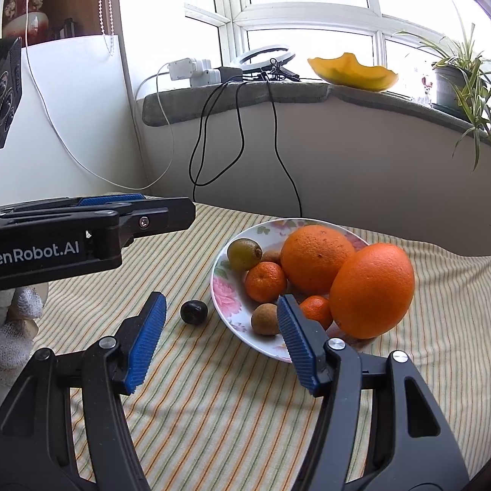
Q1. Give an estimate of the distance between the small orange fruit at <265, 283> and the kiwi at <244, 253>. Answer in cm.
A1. 3.5 cm

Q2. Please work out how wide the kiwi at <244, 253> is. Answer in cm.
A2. 3.2 cm

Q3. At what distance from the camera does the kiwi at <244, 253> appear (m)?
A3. 0.215 m

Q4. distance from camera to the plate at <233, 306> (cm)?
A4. 19.5 cm

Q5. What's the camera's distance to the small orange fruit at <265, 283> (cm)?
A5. 19.7 cm

